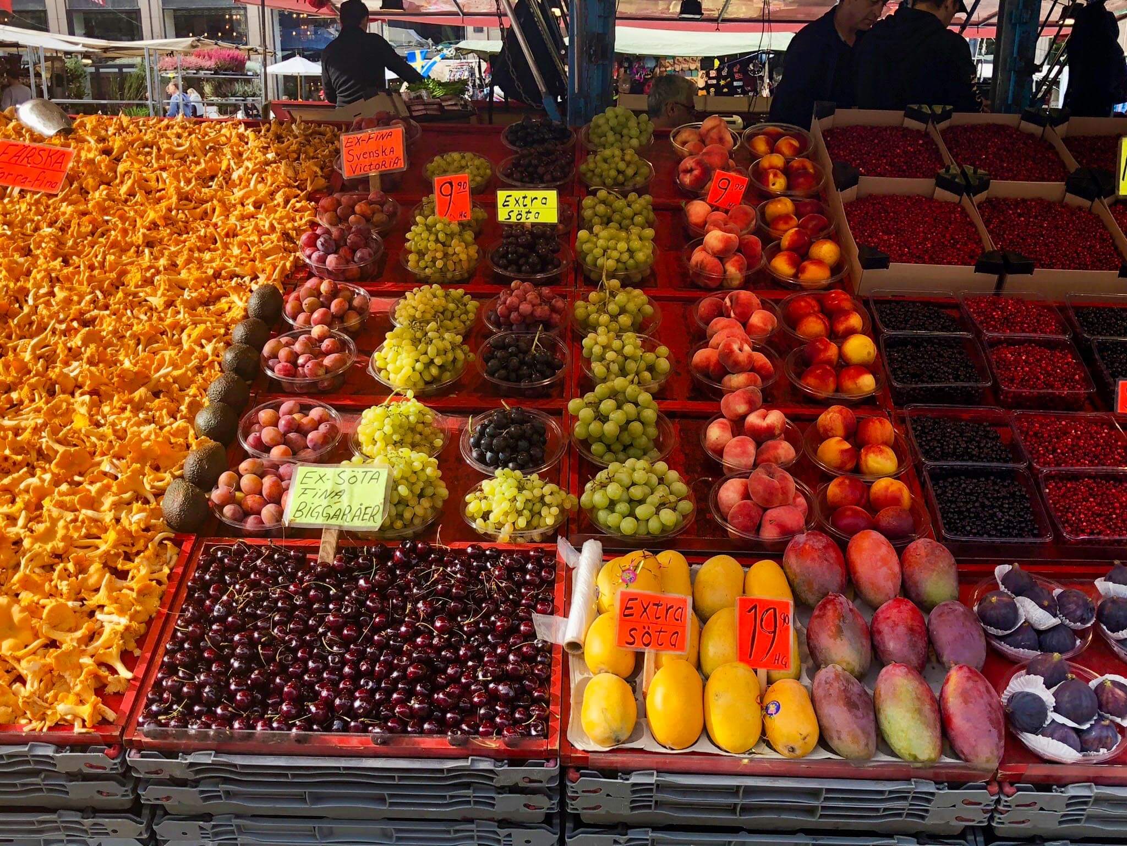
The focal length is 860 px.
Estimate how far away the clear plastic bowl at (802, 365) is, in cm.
281.6
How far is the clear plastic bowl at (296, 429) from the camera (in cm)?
261.1
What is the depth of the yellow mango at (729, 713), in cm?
179.2
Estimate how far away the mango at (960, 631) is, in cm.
195.7
